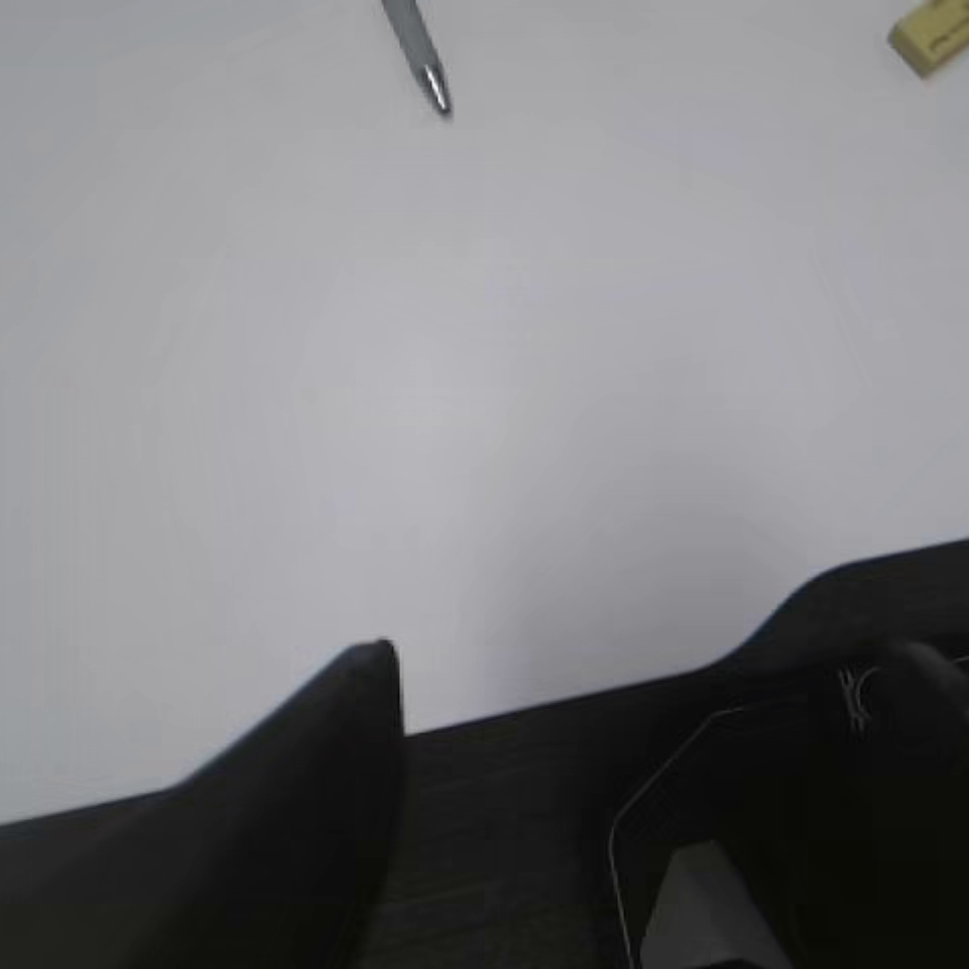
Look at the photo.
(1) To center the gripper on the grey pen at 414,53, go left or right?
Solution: left
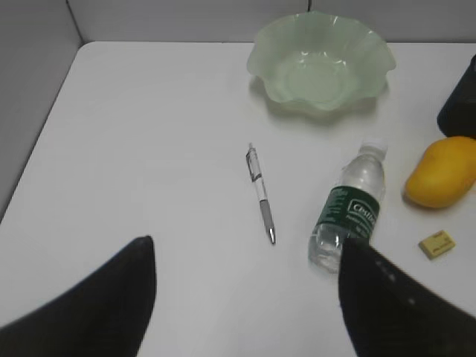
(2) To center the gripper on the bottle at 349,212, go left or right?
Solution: right
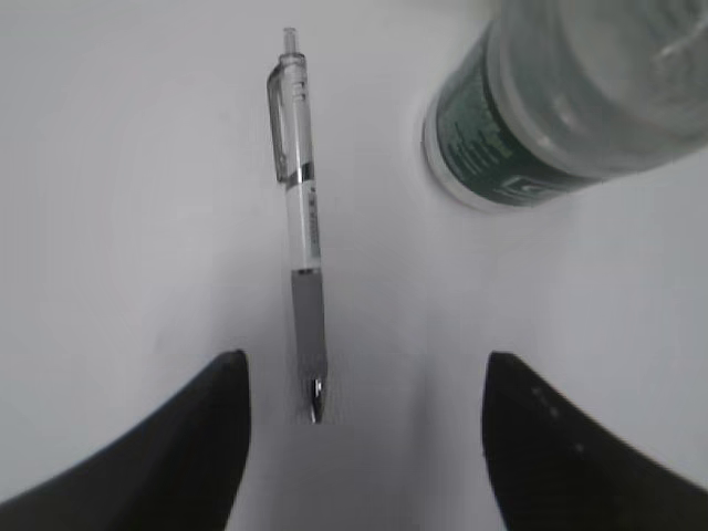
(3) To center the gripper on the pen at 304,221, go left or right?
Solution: left
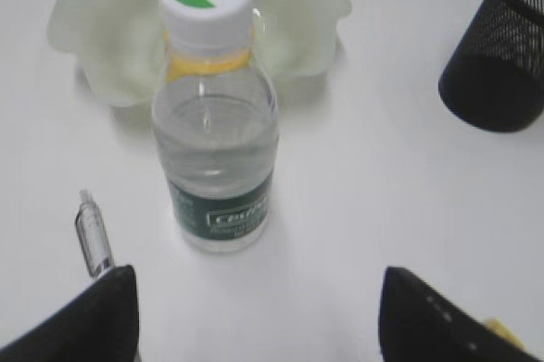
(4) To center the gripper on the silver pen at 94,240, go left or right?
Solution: left
